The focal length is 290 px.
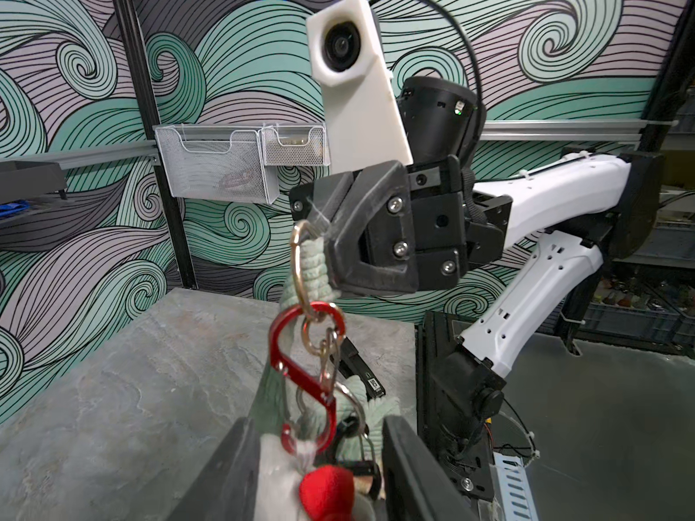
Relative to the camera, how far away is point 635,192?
14.64 inches

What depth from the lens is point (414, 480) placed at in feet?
0.222

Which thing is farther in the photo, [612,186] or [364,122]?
[612,186]

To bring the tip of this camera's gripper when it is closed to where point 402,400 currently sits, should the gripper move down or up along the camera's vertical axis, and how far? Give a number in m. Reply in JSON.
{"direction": "down", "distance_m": 0.188}

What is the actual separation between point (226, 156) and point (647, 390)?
93.2cm

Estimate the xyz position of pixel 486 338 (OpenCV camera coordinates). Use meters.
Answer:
(0.192, 0.103, 0.429)

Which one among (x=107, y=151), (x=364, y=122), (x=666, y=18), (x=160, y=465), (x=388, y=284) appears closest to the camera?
(x=388, y=284)

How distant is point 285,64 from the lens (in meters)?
0.609

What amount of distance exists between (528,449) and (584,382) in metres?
0.222

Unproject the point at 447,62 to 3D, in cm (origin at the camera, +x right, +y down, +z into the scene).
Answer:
(18.1, -34.3, 56.8)

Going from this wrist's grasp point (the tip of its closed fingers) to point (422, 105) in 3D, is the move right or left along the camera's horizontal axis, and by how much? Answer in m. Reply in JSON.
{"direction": "right", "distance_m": 0.066}

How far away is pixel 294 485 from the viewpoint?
8.9cm

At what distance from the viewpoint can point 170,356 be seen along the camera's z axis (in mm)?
603

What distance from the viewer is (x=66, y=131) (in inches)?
21.12

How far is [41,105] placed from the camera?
0.494m

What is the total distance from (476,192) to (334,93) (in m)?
0.204

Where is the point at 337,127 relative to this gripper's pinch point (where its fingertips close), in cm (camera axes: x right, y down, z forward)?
(0.2, -12.4, 7.7)

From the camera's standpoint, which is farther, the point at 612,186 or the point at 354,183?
the point at 612,186

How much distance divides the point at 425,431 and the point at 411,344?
0.197 meters

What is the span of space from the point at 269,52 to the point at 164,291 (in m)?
0.663

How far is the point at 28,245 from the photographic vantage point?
49.4 centimetres

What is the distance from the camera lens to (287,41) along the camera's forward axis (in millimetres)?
592

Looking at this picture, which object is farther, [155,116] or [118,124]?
[155,116]

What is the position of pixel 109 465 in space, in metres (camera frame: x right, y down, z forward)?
(-0.365, 0.295, 0.408)

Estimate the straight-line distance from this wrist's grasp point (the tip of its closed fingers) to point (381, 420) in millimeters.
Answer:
455

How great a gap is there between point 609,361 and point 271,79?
2.958 feet

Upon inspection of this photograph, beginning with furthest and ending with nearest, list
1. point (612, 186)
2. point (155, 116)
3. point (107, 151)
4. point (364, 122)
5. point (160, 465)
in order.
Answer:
point (155, 116) > point (107, 151) > point (160, 465) > point (612, 186) > point (364, 122)
